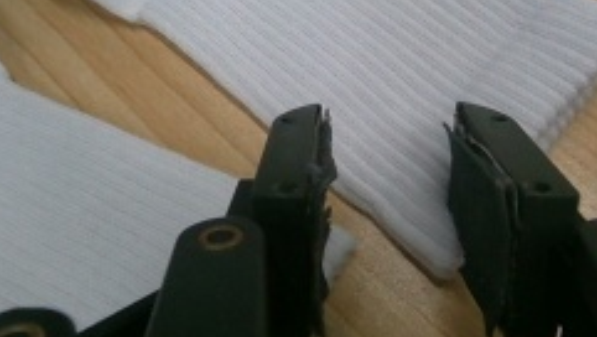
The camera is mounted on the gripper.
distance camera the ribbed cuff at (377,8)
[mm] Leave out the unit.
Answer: 132
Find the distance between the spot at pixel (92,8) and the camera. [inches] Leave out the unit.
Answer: 5.9
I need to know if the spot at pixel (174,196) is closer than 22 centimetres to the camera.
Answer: yes
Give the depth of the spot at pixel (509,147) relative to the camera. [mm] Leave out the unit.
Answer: 79
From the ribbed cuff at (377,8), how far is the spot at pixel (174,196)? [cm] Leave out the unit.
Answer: 6.7
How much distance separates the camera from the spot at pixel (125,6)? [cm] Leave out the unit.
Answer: 14.8
